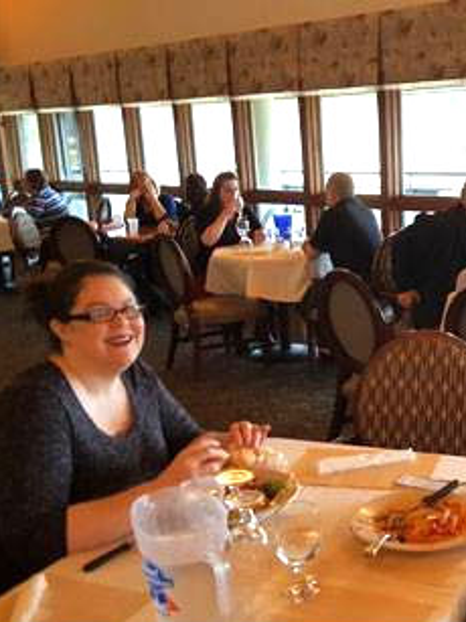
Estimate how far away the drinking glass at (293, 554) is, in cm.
132.0
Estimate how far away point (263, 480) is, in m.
1.597
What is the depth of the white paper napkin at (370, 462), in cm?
175.0
